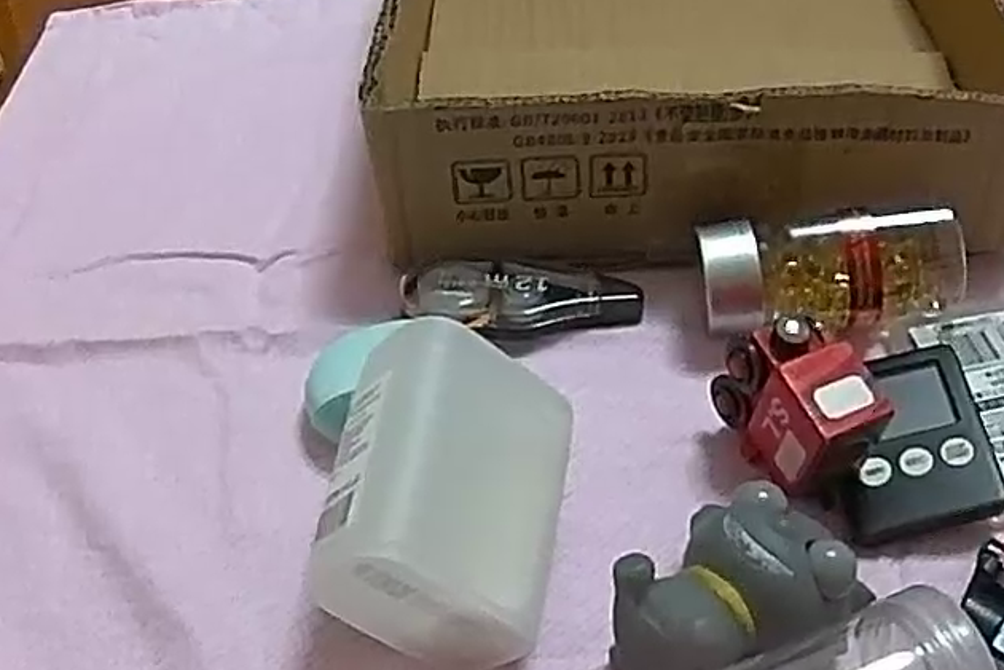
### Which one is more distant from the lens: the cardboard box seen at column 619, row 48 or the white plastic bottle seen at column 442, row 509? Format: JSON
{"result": "cardboard box"}

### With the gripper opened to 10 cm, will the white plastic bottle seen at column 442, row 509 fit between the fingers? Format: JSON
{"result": true}

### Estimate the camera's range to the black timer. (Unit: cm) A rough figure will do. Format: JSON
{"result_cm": 36}

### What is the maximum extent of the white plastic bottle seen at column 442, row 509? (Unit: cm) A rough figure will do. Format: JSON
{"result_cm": 9}

